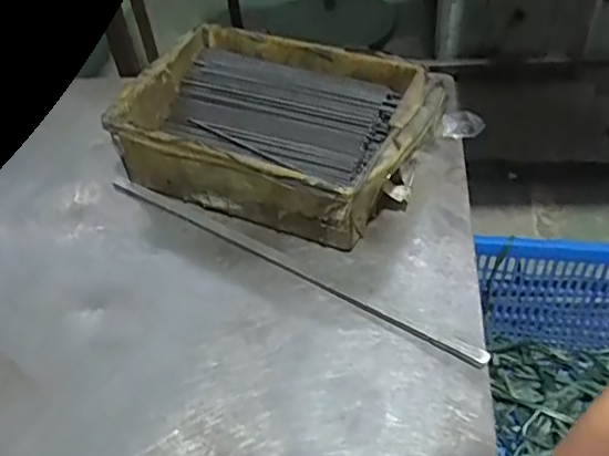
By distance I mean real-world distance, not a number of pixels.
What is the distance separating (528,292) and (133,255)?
2.708ft

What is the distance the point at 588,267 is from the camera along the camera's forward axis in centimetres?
109.2

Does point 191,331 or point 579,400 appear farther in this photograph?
point 579,400

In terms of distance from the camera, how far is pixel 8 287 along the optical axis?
0.51 m

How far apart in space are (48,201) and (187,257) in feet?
0.51

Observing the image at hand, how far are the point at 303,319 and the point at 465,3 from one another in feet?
4.67

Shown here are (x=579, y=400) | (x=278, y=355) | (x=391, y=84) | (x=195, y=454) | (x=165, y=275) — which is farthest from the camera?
(x=579, y=400)

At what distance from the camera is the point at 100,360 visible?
1.526 feet

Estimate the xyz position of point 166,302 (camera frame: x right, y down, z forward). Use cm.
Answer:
(-10.8, 5.9, 49.9)

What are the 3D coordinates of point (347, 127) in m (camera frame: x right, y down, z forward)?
(0.039, -0.091, 0.578)

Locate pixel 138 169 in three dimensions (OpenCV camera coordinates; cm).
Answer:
(-14.9, -5.2, 57.2)

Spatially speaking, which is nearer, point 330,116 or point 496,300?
point 330,116

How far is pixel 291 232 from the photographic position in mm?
533

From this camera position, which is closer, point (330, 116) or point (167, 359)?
point (167, 359)

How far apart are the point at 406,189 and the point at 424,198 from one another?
0.02m

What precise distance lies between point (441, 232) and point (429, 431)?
0.18 metres

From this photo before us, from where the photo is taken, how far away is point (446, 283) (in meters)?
0.50

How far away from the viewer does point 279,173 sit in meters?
0.49

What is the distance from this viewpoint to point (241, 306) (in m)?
0.49

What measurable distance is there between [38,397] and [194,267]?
0.497ft

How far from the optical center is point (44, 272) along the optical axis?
1.712 feet

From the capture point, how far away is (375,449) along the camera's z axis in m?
0.41

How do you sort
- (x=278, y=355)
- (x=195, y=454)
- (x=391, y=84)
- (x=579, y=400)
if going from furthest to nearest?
(x=579, y=400), (x=391, y=84), (x=278, y=355), (x=195, y=454)
